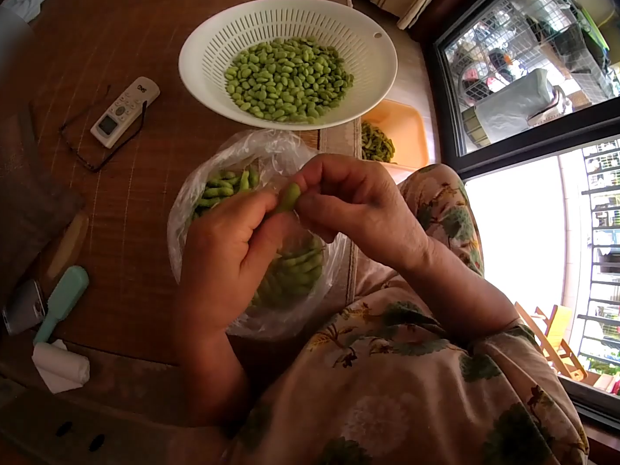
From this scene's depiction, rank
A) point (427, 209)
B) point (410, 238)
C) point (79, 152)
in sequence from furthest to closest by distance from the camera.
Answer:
point (427, 209) → point (79, 152) → point (410, 238)

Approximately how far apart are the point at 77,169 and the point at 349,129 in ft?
1.45

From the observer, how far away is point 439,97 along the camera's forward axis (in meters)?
0.99

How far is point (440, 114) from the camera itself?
99.0 cm

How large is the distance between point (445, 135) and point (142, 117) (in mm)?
1085

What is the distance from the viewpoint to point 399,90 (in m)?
1.06

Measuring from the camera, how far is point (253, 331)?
0.30 metres

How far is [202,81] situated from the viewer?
0.27m

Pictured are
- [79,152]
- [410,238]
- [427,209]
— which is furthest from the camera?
[427,209]

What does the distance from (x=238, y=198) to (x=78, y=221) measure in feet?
1.01

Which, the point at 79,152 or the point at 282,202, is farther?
the point at 79,152

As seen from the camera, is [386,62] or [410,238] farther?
[386,62]

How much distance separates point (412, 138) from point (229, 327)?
2.632 ft

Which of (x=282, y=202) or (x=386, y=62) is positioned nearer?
(x=282, y=202)

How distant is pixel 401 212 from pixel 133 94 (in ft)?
1.36

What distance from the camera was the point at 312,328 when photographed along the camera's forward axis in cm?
36.9

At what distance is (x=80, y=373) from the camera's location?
9.50 inches

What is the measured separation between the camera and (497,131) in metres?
0.95

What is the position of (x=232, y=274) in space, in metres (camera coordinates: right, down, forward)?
(-0.056, 0.030, 0.186)

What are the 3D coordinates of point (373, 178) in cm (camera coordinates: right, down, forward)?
(4.9, -4.2, 20.1)

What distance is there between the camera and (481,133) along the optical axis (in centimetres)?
108.7

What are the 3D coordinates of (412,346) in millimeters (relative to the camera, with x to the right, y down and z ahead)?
(106, 113, 240)

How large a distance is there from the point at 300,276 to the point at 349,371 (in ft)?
0.45
